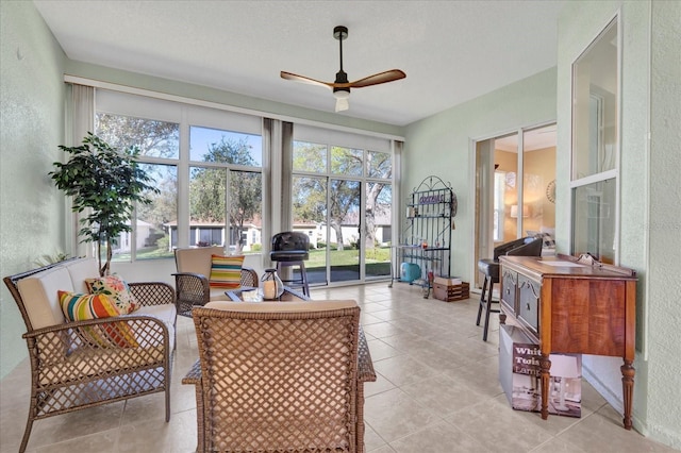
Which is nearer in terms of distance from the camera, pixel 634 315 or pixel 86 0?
pixel 634 315

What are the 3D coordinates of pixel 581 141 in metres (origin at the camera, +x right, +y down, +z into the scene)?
(2.01, -0.71, 2.69)

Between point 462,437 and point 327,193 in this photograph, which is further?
point 327,193

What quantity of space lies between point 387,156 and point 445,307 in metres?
3.34

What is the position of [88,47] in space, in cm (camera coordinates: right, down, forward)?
(-284, -202, 364)

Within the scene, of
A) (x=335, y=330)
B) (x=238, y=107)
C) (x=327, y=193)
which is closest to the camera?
(x=335, y=330)

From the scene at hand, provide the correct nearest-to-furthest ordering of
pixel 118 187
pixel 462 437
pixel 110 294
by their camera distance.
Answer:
1. pixel 462 437
2. pixel 110 294
3. pixel 118 187

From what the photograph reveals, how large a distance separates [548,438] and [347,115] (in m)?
5.34

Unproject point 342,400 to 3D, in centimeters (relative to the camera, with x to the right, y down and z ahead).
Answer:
(1, 64, 118)

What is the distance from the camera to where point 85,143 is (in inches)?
138

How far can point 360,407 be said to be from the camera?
1.19 m

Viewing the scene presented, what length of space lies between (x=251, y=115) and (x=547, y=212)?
5128mm

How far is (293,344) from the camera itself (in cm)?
109

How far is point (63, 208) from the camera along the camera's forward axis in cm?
382

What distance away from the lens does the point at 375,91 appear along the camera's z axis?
484 centimetres

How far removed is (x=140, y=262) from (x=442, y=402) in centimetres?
408

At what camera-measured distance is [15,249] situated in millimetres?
2545

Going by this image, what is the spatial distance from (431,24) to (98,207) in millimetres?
3876

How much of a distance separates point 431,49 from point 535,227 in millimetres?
3462

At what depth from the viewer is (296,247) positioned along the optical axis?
5133mm

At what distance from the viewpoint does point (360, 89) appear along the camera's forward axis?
4727 millimetres

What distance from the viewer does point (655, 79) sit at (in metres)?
1.79

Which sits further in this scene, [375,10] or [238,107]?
[238,107]
